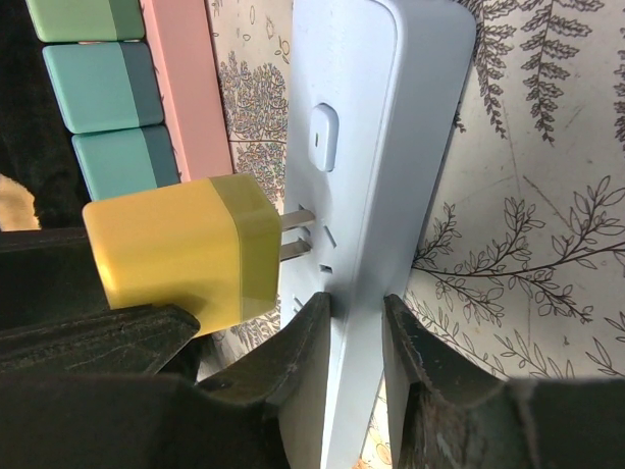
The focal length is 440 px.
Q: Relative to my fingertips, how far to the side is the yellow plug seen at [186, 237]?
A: 4.1 centimetres to the left
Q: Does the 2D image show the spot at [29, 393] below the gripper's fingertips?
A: yes
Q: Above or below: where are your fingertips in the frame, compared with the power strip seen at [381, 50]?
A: below
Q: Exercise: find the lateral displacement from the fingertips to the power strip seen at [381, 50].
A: 0.5 centimetres to the right
